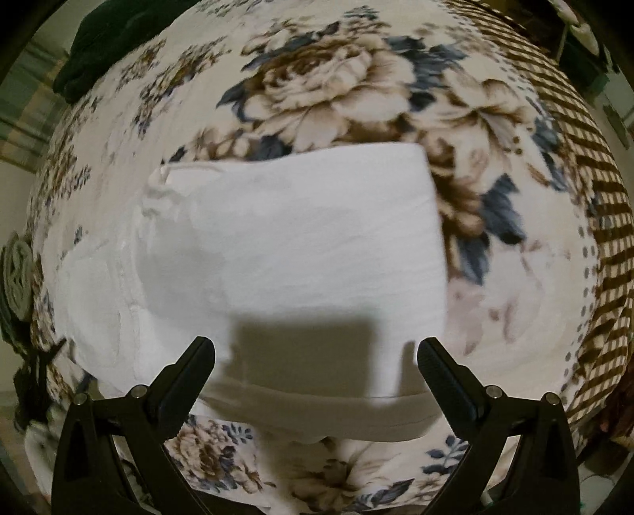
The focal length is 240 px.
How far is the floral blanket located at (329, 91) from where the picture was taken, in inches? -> 8.5
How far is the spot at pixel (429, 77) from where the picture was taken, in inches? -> 7.5
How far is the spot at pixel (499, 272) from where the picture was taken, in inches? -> 6.6
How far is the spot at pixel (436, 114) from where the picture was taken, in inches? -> 7.4
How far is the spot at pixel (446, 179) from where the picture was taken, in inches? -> 7.2
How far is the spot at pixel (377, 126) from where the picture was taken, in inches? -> 7.9
